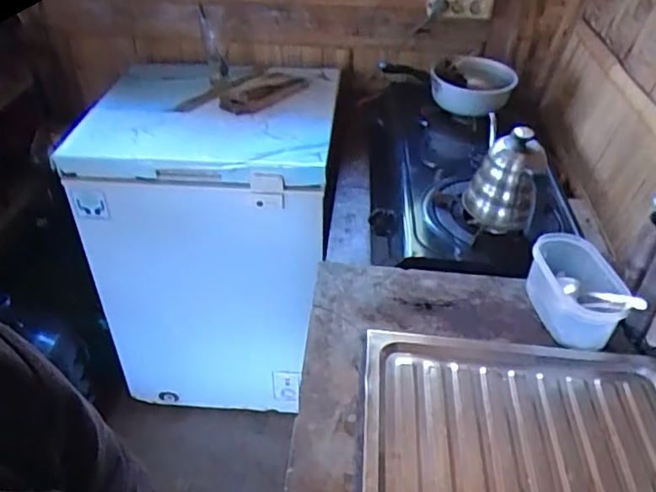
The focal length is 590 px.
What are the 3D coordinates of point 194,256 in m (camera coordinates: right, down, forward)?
(-0.317, 0.025, 1.395)

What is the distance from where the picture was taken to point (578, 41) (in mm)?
1481

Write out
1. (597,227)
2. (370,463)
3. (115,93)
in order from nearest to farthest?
1. (370,463)
2. (597,227)
3. (115,93)

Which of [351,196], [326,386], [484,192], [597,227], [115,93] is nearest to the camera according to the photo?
[326,386]

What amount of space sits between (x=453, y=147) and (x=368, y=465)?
0.86m

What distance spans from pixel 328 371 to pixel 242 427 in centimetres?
104.3

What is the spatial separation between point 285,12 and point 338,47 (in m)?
0.18

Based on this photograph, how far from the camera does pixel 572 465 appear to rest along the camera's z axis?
679 millimetres

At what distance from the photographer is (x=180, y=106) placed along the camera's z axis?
4.921 feet

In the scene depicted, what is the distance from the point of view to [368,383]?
0.75 meters

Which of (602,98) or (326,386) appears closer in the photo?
(326,386)

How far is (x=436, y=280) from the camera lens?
3.051ft

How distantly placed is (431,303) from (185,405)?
112.3 cm

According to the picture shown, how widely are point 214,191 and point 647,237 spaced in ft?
2.77

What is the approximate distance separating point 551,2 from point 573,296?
0.96 metres

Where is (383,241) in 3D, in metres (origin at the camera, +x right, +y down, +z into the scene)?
(0.106, -0.009, 1.130)

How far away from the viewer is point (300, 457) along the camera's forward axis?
0.67m

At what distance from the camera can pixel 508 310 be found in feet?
2.86

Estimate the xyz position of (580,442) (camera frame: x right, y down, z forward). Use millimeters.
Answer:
(302, 236, 704)

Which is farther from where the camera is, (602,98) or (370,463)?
(602,98)

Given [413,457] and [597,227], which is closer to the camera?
[413,457]

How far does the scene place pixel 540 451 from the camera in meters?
0.70

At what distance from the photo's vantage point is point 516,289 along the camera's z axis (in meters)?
0.91
